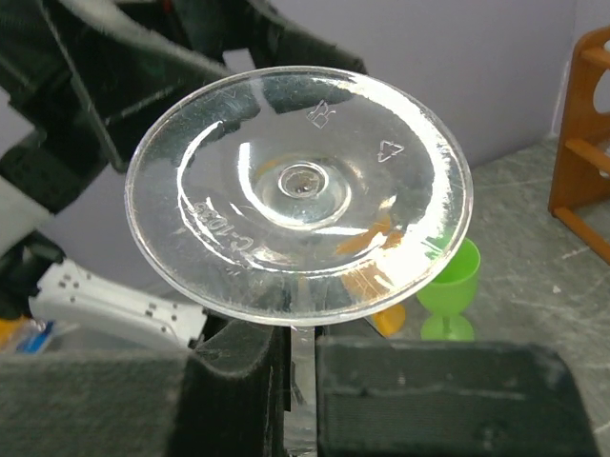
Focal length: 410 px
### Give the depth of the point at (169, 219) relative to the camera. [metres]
The point at (169, 219) appears at a camera distance of 0.077 metres.

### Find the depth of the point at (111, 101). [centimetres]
From the viewpoint of this photo, the point at (111, 101) is 19.5 centimetres away.

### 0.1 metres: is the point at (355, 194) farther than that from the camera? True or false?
false

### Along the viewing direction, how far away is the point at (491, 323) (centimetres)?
The point at (491, 323) sits 58.2 centimetres from the camera.

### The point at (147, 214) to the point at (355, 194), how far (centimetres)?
A string stretched from the point at (147, 214) to the point at (355, 194) would measure 4.0 centimetres.

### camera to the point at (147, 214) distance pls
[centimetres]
From the viewpoint of this photo, the point at (147, 214) is 7.7 centimetres away.

